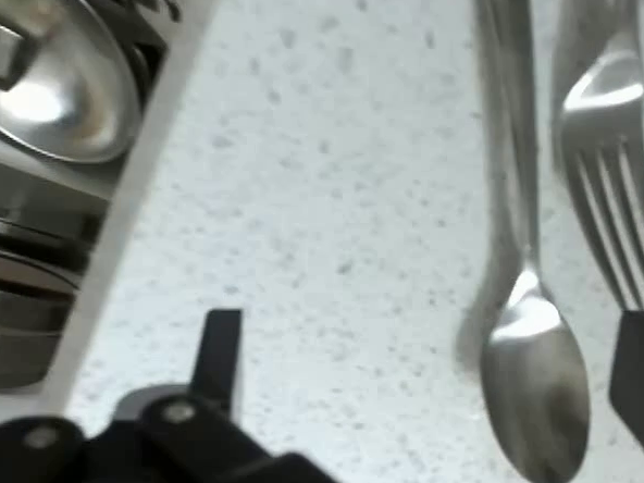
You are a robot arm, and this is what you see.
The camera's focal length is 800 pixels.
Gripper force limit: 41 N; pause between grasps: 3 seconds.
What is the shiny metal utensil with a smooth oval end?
It is a spoon.
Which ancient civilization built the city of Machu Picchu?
The Inca built Machu Picchu.
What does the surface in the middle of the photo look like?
It is a white surface with grey speckles.
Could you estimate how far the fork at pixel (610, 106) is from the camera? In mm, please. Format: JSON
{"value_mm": 225}
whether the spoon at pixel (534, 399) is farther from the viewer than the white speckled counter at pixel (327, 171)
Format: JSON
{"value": true}
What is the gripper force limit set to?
41 N
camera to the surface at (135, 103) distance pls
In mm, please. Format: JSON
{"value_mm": 282}
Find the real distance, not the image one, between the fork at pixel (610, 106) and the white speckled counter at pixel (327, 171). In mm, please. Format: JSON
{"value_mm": 83}
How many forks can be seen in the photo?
There is one fork.
